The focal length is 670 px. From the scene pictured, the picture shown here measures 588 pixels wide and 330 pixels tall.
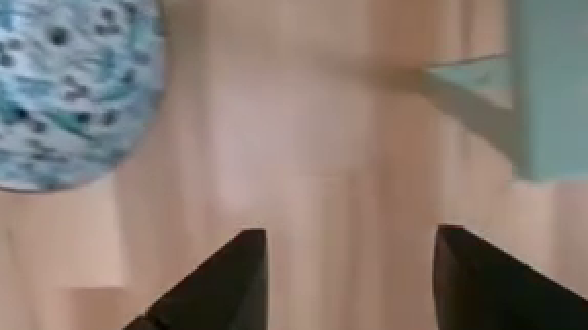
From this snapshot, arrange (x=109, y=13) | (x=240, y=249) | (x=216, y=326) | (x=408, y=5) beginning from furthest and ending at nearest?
(x=408, y=5) > (x=109, y=13) > (x=240, y=249) > (x=216, y=326)

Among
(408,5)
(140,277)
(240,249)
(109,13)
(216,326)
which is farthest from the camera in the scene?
(140,277)

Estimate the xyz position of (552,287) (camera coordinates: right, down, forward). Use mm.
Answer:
(32, 15, 83)

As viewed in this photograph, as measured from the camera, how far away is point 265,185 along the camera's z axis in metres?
0.341

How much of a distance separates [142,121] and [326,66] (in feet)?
0.321

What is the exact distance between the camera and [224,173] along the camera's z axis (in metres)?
0.338

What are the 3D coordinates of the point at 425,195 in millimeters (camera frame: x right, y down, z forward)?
(67, 16, 343)

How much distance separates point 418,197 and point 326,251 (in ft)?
0.182

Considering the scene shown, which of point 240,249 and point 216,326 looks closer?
point 216,326

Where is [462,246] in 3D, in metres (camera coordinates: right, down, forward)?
(0.024, 0.012, 0.096)

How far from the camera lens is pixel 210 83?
1.068ft

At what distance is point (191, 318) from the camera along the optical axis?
0.073 metres

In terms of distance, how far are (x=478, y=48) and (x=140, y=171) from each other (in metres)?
0.179

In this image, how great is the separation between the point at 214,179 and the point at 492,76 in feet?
0.486

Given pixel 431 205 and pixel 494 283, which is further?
pixel 431 205

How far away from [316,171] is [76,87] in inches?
4.90

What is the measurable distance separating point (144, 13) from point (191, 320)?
0.211 m

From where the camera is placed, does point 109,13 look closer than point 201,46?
Yes

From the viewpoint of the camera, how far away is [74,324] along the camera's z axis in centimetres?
36.1

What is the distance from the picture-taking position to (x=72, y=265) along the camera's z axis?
0.352 m

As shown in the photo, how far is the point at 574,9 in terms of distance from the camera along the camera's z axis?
0.168 m

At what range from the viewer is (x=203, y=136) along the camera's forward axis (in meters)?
0.333

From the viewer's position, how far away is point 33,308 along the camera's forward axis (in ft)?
1.176
